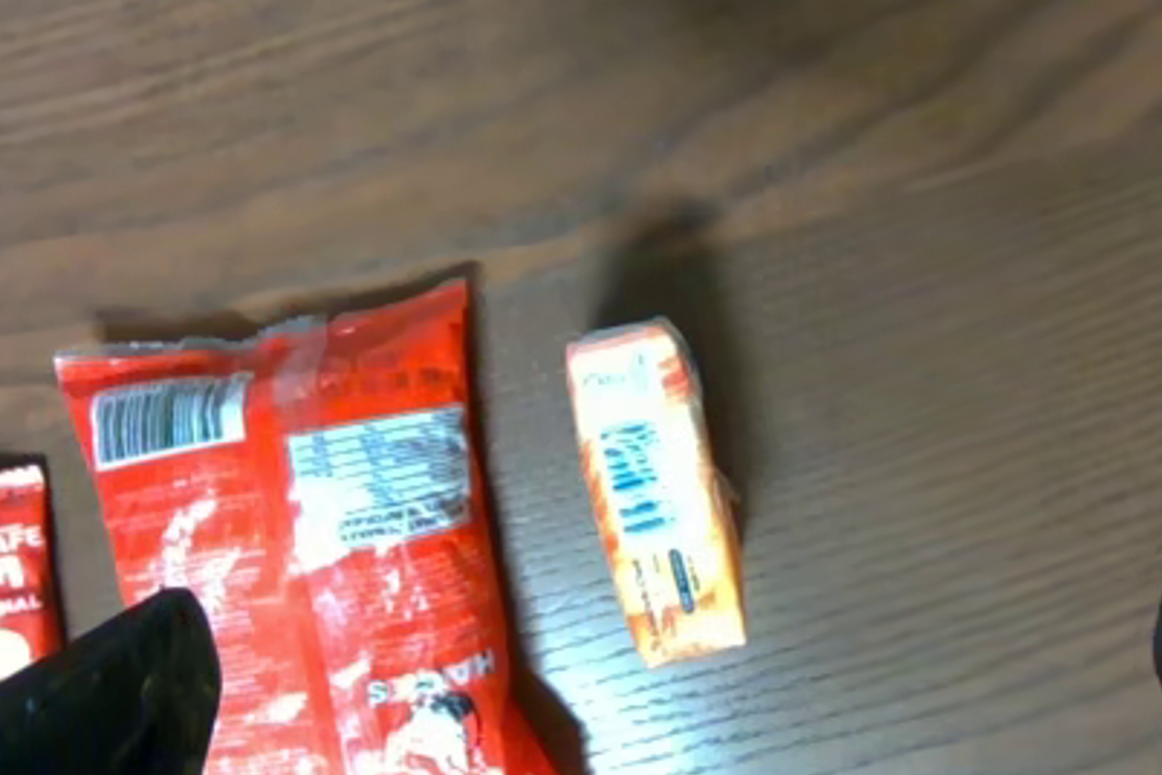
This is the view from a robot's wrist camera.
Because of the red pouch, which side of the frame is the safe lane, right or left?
right
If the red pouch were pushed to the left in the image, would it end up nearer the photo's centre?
no
